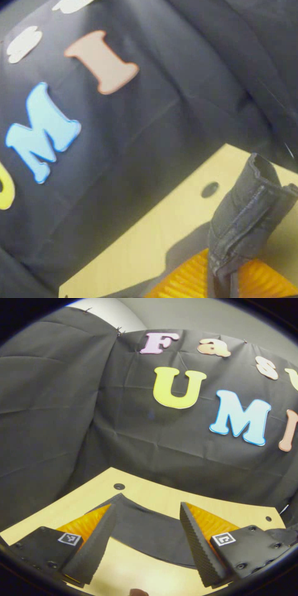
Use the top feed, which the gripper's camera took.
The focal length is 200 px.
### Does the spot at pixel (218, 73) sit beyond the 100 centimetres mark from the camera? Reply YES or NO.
NO.

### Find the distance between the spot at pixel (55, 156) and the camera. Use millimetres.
735 millimetres.

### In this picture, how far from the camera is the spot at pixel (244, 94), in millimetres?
670 millimetres.

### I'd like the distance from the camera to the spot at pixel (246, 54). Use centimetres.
49.2 centimetres.

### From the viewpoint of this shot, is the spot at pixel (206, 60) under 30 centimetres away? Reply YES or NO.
NO.

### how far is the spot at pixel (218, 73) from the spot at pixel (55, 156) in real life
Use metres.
0.703 metres.

